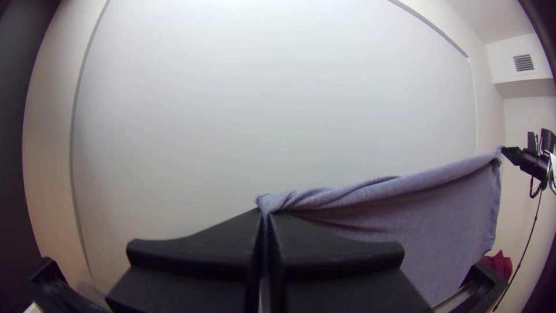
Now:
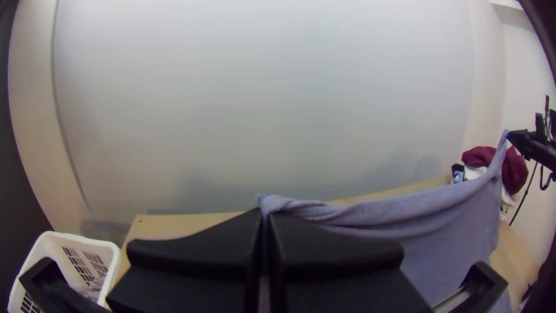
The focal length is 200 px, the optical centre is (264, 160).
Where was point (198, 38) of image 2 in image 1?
[233, 175]
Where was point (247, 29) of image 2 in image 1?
[280, 174]
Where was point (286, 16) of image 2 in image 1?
[317, 163]
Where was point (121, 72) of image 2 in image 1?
[151, 183]
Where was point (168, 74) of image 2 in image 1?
[199, 202]
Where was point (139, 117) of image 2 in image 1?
[165, 230]
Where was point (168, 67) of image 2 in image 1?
[200, 196]
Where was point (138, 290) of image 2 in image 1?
on the gripper
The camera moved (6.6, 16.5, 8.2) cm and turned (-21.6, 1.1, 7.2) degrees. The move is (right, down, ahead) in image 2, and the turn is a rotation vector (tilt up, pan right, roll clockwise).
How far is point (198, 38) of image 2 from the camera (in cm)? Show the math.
Match in image 1: (233, 175)
Lens distortion: too large to triangulate
Depth by eye ≈ 42.2 cm
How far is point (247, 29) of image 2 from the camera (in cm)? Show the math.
Match in image 1: (280, 174)
Lens distortion: too large to triangulate
Depth by eye ≈ 42.7 cm
